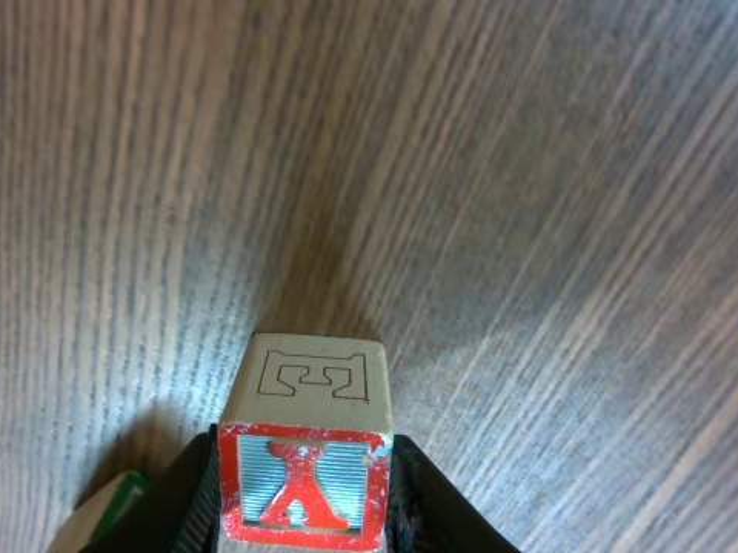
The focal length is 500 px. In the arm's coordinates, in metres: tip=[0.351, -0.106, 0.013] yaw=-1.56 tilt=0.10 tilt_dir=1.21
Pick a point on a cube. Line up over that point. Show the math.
Cube: at (306, 432)
Going straight down, the gripper lands at: (303, 458)
Offset right in the image ≈ 0.001 m
Offset up in the image ≈ 0.011 m
Image right, in the arm's axes = (cos(yaw), sin(yaw)) = (cos(-1.56), sin(-1.56)) = (0.011, -1.000)
Image up, in the arm's axes = (-sin(yaw), cos(yaw)) = (1.000, 0.011)
Move = offset right × image right + offset up × image up = 0.001 × (0.011, -1.000) + 0.011 × (1.000, 0.011) = (0.011, -0.001) m
Goal = tip + move = (0.351, -0.106) + (0.011, -0.001) = (0.362, -0.107) m
Length of the move = √(0.011² + (-0.001)²) = 0.011 m
Lined up already (within 0.02 m)? 0.011 < 0.02, so yes
